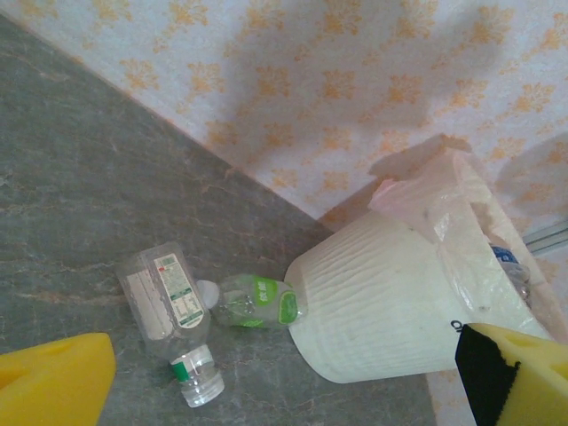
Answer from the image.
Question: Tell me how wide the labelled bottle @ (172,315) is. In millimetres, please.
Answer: 66 millimetres.

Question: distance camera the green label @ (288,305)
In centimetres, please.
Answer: 45.8 centimetres.

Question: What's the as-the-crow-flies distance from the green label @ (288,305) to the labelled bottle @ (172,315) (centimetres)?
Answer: 16.9 centimetres.

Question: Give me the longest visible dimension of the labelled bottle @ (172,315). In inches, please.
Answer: 6.3 inches.

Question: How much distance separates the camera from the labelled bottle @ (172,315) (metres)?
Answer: 0.336 metres.

